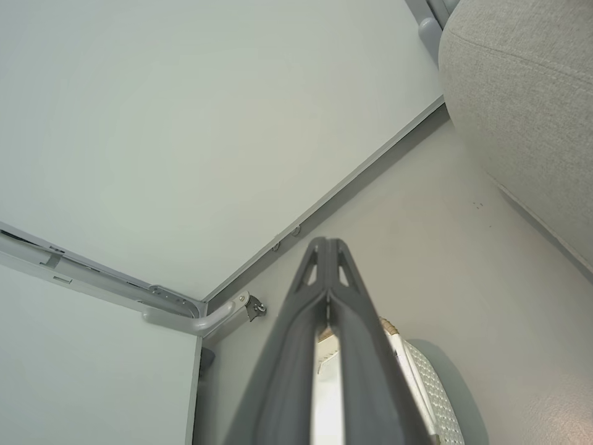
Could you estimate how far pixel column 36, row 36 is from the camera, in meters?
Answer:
0.509 m.
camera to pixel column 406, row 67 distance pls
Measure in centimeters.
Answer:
60.8 cm.
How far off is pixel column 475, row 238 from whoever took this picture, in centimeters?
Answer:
51.8 cm.
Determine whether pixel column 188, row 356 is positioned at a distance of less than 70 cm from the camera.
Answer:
No.
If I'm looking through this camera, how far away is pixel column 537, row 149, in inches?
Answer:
9.3 in.
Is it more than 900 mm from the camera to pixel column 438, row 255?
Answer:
No.
